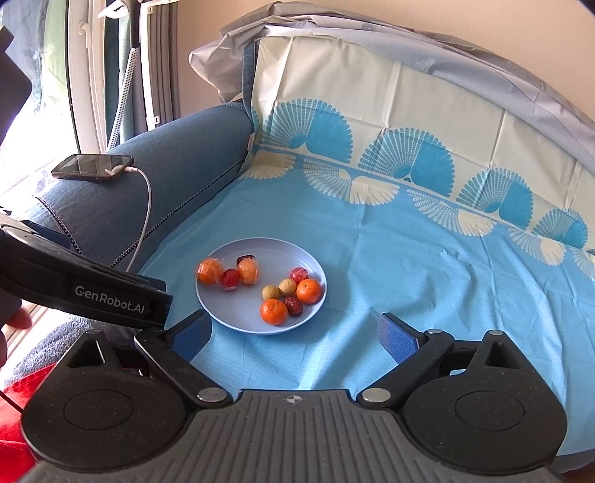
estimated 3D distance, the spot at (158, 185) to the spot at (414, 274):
49 cm
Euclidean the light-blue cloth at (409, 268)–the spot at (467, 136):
44 cm
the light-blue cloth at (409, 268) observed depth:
50 cm
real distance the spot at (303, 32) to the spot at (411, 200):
55 cm
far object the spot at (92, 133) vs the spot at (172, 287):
The spot at (92, 133)
